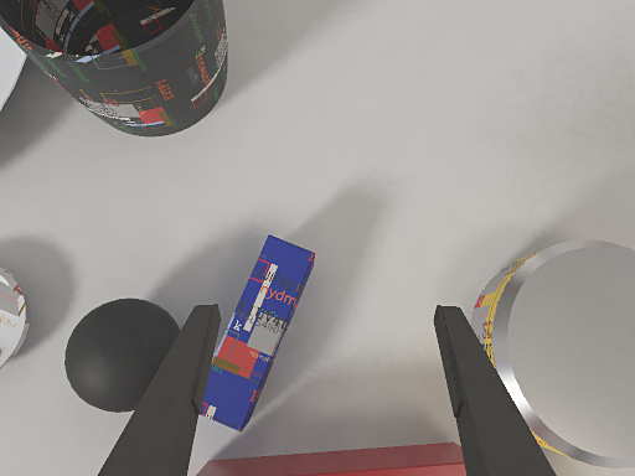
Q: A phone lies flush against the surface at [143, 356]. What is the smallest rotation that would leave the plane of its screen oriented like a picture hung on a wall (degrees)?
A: 55 degrees.
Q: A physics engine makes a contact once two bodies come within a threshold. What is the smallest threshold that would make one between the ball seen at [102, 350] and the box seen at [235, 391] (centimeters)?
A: 1.2 centimeters.
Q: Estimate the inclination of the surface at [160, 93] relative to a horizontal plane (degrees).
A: 87 degrees.
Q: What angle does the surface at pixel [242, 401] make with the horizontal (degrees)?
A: 0 degrees.
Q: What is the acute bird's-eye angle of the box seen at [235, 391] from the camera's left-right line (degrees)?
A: 68 degrees.
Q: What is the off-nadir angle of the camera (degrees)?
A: 14 degrees.
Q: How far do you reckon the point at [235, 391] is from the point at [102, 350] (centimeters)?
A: 4.9 centimeters.
